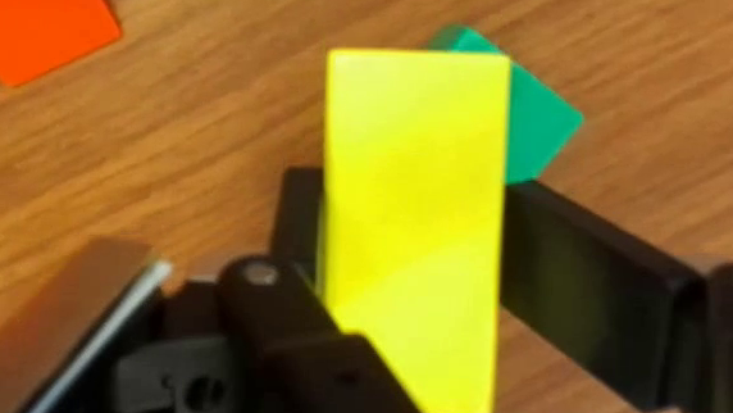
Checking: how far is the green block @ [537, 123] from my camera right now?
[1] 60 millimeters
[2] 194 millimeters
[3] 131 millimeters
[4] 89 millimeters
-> [2]
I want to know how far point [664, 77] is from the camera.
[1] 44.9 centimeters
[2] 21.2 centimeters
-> [2]
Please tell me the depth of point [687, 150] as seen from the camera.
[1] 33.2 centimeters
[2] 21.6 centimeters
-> [2]
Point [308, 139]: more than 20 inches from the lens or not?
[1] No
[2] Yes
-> [1]
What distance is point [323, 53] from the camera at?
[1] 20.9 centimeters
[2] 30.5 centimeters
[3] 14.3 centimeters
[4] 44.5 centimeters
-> [1]
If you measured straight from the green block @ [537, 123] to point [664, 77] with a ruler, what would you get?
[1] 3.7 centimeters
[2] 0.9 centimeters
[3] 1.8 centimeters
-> [1]
